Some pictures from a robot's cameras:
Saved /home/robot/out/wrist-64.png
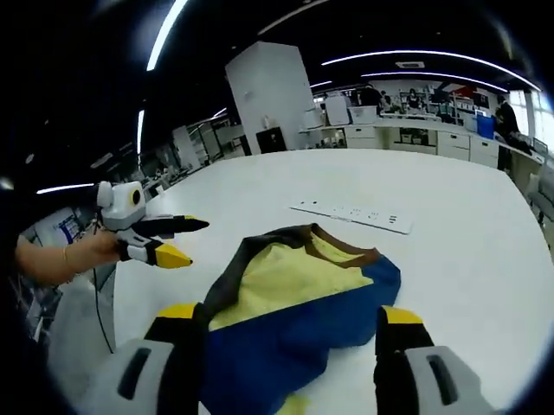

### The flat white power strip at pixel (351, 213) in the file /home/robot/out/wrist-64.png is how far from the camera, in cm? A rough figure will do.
The flat white power strip at pixel (351, 213) in the file /home/robot/out/wrist-64.png sits about 38 centimeters away.

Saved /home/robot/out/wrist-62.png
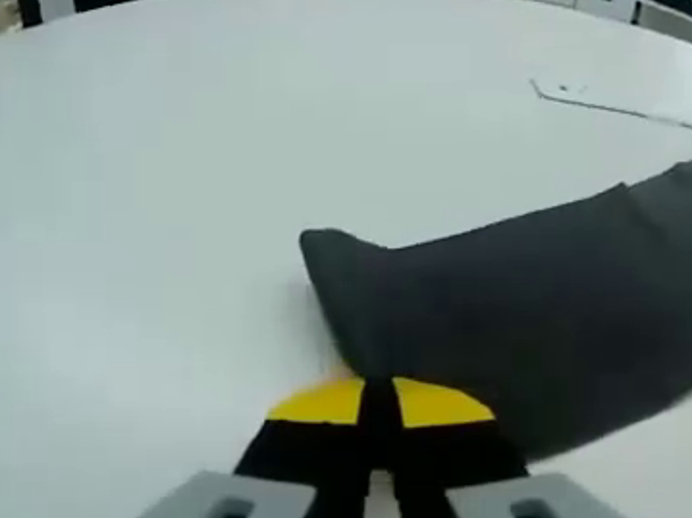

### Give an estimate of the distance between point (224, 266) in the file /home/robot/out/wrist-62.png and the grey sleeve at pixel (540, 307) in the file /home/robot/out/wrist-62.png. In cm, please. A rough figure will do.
The distance is about 15 centimeters.

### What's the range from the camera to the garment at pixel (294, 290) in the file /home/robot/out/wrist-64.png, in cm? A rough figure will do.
22 centimeters from the camera.

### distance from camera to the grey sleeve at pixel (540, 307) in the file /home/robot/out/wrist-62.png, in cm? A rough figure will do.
It's about 16 centimeters away.

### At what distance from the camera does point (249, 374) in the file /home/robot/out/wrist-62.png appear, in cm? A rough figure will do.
That's 15 centimeters.

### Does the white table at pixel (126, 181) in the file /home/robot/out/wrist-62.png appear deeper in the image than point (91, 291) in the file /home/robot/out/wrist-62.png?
Yes.

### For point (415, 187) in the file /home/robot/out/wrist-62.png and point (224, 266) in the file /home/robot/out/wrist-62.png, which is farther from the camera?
The farther one is point (415, 187) in the file /home/robot/out/wrist-62.png.

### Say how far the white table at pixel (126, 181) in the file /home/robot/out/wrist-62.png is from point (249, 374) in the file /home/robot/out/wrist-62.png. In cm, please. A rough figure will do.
Straight line: 17 centimeters.

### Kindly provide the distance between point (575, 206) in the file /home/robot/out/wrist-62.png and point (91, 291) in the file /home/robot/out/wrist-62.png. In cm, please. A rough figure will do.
Around 27 centimeters.

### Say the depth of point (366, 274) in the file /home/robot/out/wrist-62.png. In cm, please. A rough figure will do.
I'd estimate 17 centimeters.

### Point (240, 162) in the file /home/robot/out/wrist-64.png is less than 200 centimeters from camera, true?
Yes.

